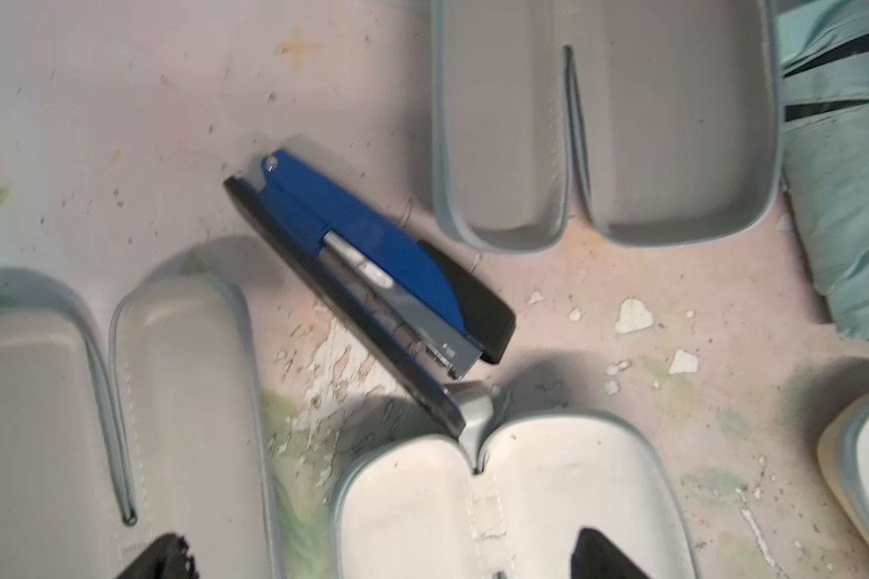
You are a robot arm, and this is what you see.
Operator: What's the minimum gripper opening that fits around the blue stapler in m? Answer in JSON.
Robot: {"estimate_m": 0.051}
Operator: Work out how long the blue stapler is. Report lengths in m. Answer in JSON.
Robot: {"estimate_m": 0.139}
